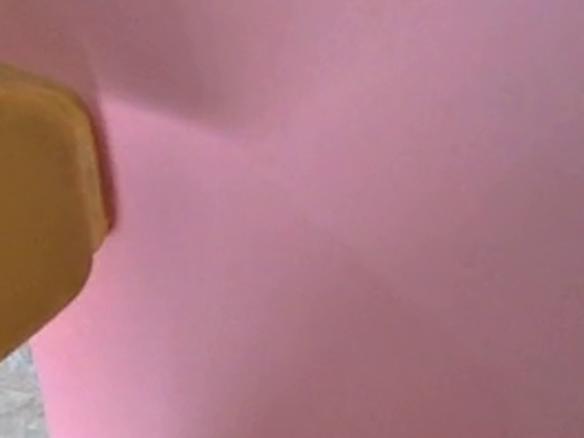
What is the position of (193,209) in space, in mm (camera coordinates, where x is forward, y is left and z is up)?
(77, 9, 1)

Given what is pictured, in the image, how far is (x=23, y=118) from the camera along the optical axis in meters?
0.06

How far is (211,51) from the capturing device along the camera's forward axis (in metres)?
0.07

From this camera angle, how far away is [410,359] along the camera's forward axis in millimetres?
67

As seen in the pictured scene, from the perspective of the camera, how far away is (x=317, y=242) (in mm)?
69

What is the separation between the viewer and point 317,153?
2.61 inches

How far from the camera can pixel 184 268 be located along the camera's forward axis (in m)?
0.08

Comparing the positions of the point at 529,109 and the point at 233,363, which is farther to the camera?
the point at 233,363

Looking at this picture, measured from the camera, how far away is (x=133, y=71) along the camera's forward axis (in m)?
0.08

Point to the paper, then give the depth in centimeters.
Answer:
(459,100), 5.8 centimeters

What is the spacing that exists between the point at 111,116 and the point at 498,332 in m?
0.04

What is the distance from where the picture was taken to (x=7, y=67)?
0.09m

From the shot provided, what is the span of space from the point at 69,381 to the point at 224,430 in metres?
0.03

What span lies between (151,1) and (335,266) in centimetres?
2.6

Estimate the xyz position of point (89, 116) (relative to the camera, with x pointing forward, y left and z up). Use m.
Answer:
(0.081, 0.019, 0.010)

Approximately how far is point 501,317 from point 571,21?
0.064ft

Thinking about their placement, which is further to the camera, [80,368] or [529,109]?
[80,368]
